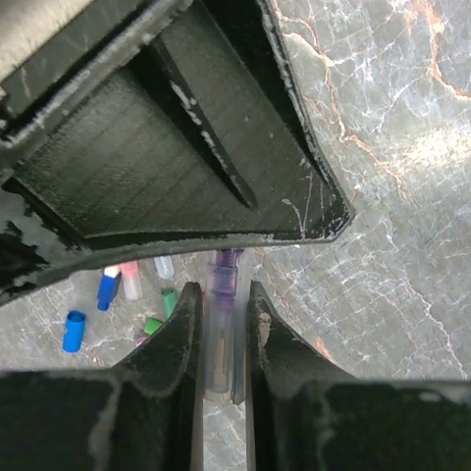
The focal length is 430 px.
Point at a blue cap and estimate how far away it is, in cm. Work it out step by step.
Pixel: (75, 321)
Opposite edges: (71, 351), (77, 311)
Size in pixels = √((77 - 71)² + (351 - 311)²) = 40 px
Actual size ≈ 3.3 cm
Depth = focal length × actual size / size in pixels = 430 × 3.3 / 40 = 35.5 cm
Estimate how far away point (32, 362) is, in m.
0.37
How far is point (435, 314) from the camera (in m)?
0.31
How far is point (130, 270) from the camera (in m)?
0.32
